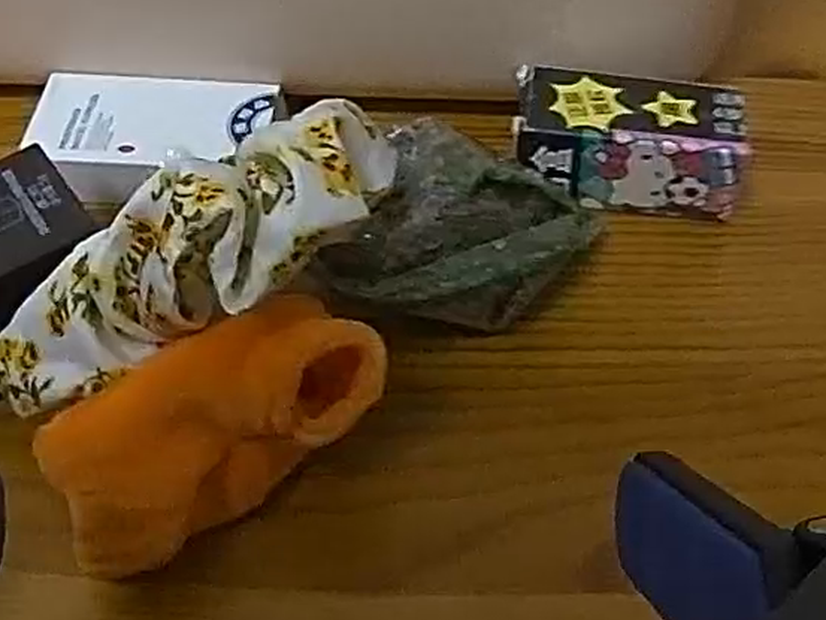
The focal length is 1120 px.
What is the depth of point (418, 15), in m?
0.249
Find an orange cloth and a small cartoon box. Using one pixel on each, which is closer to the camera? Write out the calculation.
Orange cloth: pixel (211, 423), depth ≈ 18.3 cm
Small cartoon box: pixel (617, 139), depth ≈ 23.5 cm
Compare the depths: 18.3 < 23.5
Answer: orange cloth
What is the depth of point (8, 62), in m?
0.278
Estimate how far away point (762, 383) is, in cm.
21.4
